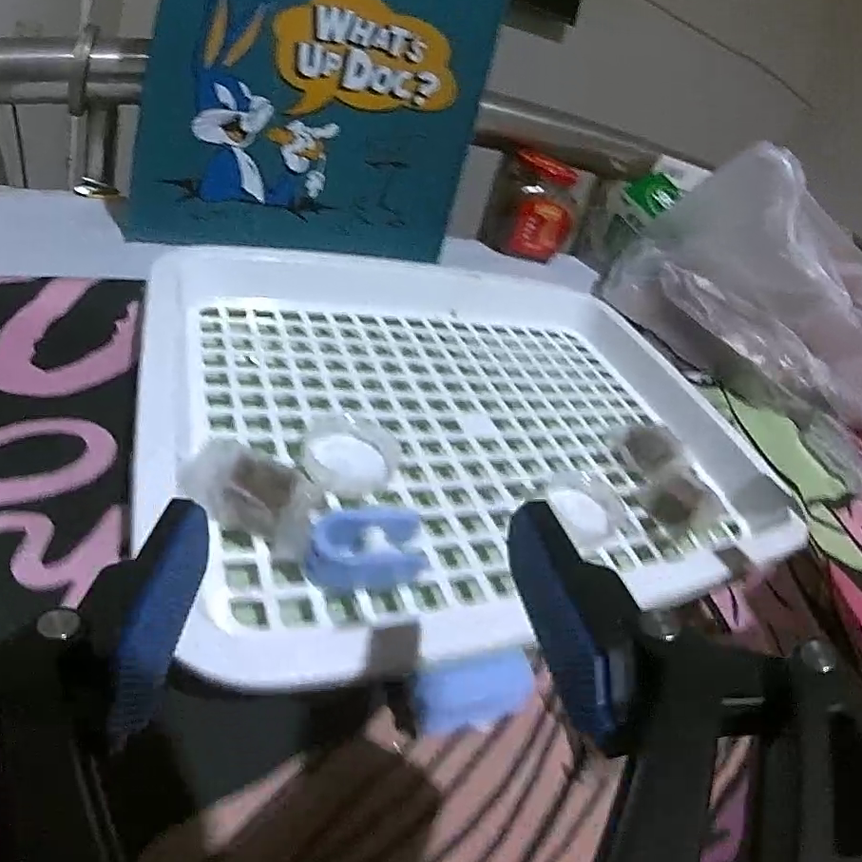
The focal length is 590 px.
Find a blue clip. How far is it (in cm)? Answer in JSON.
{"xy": [342, 556], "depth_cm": 17.9}
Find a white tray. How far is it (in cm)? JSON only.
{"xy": [500, 380], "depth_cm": 33.1}
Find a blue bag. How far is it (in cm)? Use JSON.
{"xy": [326, 25], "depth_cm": 38.0}
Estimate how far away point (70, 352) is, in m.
0.276
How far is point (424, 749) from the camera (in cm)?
15.4
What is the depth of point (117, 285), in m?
0.328
